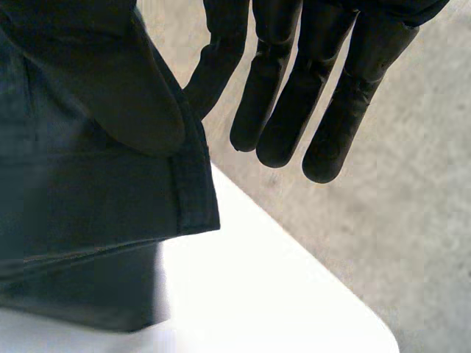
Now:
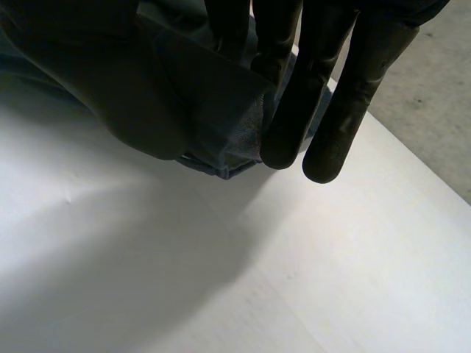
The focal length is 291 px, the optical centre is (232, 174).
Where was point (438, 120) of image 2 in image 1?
[288, 196]
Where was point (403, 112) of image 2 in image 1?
[264, 190]
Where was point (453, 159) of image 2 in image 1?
[302, 225]
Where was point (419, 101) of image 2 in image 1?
[273, 182]
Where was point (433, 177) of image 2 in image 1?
[288, 241]
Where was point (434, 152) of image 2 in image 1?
[289, 220]
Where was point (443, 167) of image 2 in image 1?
[296, 231]
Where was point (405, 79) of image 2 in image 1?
[262, 165]
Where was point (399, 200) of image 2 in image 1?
[251, 266]
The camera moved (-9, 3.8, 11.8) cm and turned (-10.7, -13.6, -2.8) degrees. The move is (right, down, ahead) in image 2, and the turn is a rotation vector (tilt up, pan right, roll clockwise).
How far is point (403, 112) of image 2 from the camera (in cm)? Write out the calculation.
In image 1: (264, 190)
Lens distortion: small
Corrected for the turn = (264, 190) rotated by (10.7, 13.6, 2.8) degrees = (338, 138)
Parallax in x = 338 - 403 = -65 px
Pixels from centre = 338 - 232 = 106 px
Depth = (focal length * move right - pixels from centre * move ahead) / parallax = (291 * (-9) - 106 * 11.8) / (-65) = (-2619 - 1250.8) / (-65) = -3869.8 / (-65) = 59.5 cm
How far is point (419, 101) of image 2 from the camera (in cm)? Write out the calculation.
In image 1: (273, 182)
Lens distortion: small
Corrected for the turn = (273, 182) rotated by (10.7, 13.6, 2.8) degrees = (349, 130)
Parallax in x = 349 - 419 = -70 px
Pixels from centre = 349 - 232 = 117 px
Depth = (focal length * move right - pixels from centre * move ahead) / parallax = (291 * (-9) - 117 * 11.8) / (-70) = (-2619 - 1380.6) / (-70) = -3999.6 / (-70) = 57.1 cm
